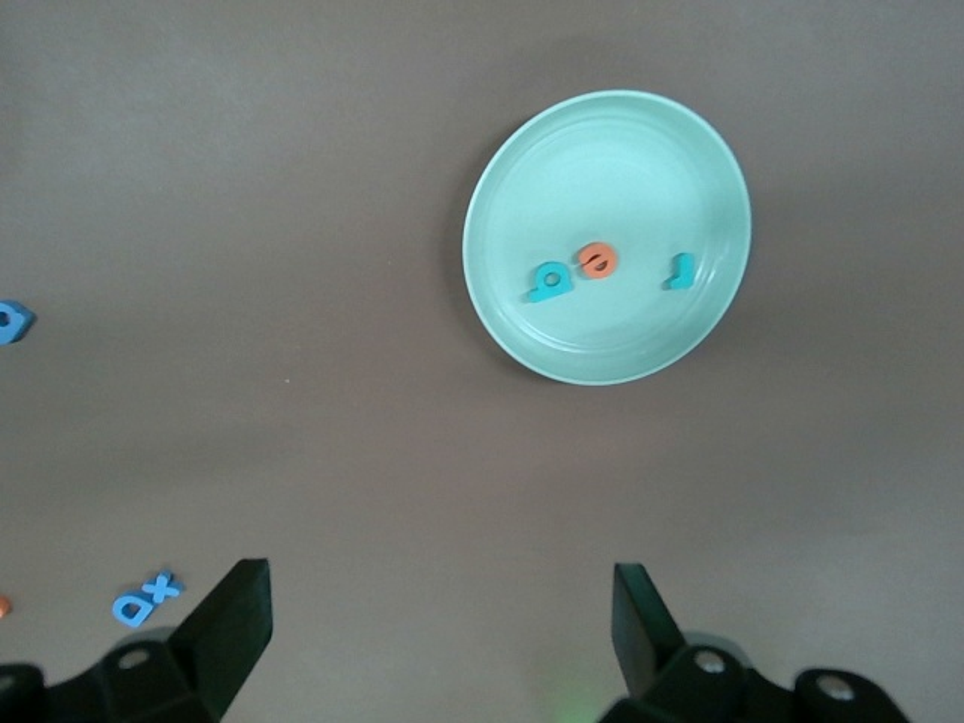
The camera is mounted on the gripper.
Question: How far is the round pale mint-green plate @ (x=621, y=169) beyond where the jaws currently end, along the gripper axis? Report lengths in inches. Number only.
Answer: 9.9

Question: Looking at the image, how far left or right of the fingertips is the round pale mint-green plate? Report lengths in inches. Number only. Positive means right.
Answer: 4.1

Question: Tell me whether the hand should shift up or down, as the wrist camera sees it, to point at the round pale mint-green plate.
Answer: up

